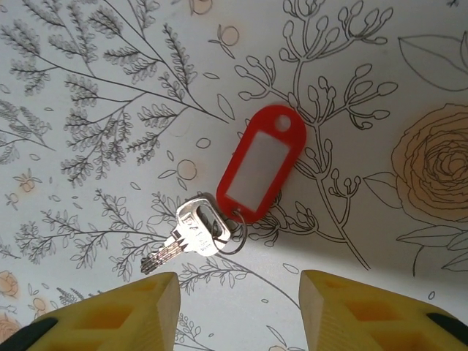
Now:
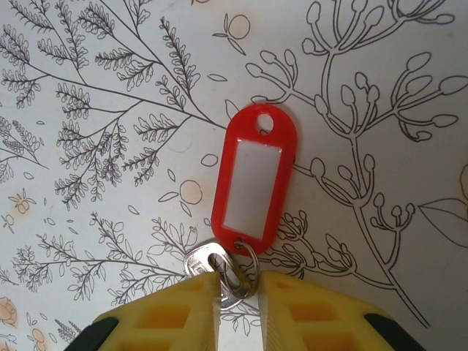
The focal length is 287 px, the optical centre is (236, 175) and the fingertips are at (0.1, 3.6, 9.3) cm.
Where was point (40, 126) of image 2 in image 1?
[48, 112]
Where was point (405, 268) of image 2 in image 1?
[353, 225]
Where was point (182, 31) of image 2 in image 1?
[182, 36]
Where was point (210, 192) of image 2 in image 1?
[203, 170]
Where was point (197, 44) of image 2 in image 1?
[195, 47]
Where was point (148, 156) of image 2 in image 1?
[149, 140]
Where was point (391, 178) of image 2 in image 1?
[344, 157]
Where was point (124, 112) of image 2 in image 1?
[129, 101]
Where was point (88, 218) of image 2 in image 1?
[93, 194]
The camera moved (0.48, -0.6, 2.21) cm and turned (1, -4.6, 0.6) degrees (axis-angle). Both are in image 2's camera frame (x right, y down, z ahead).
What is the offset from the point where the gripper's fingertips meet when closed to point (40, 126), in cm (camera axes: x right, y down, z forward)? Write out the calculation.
Same point in image 1: (48, 112)
Lens distortion: small
Corrected for the turn = (48, 112) rotated by (-1, 4.6, -0.6) degrees = (79, 122)
Disparity in x = 79 - 40 = 39 px
Pixels from centre = 79 - 236 = -157 px
Depth = (focal length · move right - pixels from centre · move ahead) / disparity = (287 · 0.48 - (-157) · 2.21) / 39 = (137.76 - (-346.97)) / 39 = 484.73 / 39 = 12.4 cm
Right of the camera ≈ -8.6 cm
Down from the camera ≈ -2.2 cm
Offset = (right, down, depth) - fingertips = (-8.6, -2.2, 12.4) - (0.1, 3.6, 9.3) = (-8.7, -5.8, 3.1) cm
Is that point where the fingertips would close? no
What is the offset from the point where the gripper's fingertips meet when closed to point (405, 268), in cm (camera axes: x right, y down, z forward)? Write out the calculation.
Same point in image 1: (353, 225)
Lens distortion: small
Corrected for the turn = (353, 225) rotated by (-1, 4.6, -0.6) degrees = (382, 231)
Disparity in y = 231 - 268 = -37 px
Pixels from centre = 231 - 175 = 56 px
Depth = (focal length · move down - pixels from centre · move ahead) / disparity = (287 · (-0.6) - 56 · 2.21) / (-37) = (-172.2 - 123.76) / (-37) = -295.96 / (-37) = 8.0 cm
Right of the camera = (x - centre x) · depth / focal length = (405 - 236) · 8.0 / 287 = 4.7 cm
Down from the camera = (y - centre y) · depth / focal length = (268 - 175) · 8.0 / 287 = 2.6 cm
Offset = (right, down, depth) - fingertips = (4.7, 2.6, 8.0) - (0.1, 3.6, 9.3) = (4.6, -1.0, -1.3) cm
Is that point where the fingertips would close? maybe
